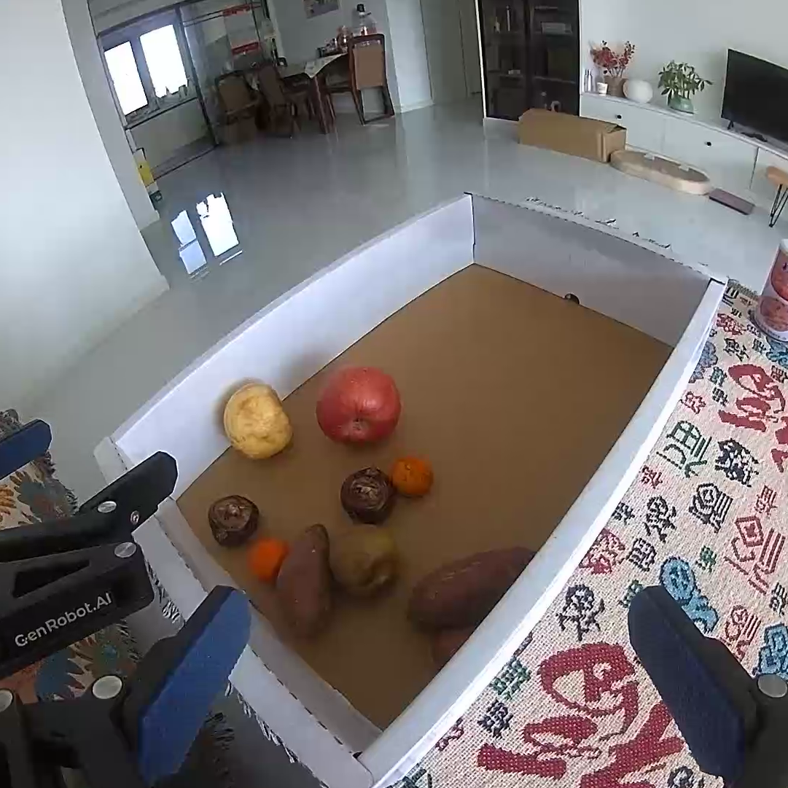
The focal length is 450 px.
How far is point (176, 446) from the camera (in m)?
0.333
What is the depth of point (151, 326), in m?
1.470
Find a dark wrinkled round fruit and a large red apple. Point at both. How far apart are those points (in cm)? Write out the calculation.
Dark wrinkled round fruit: pixel (368, 495), depth ≈ 32.1 cm
Large red apple: pixel (359, 405), depth ≈ 33.0 cm
Offset in the image plane ≈ 6.6 cm
Depth offset = 33.0 - 32.1 = 0.9 cm
Total distance = sqrt(offset in the image plane^2 + depth offset^2) = sqrt(6.6^2 + 0.9^2) = 6.7 cm
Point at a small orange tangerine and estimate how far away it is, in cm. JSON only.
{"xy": [413, 477], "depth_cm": 32.9}
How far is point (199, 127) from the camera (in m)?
3.324
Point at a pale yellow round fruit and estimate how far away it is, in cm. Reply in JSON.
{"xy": [256, 420], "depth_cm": 32.9}
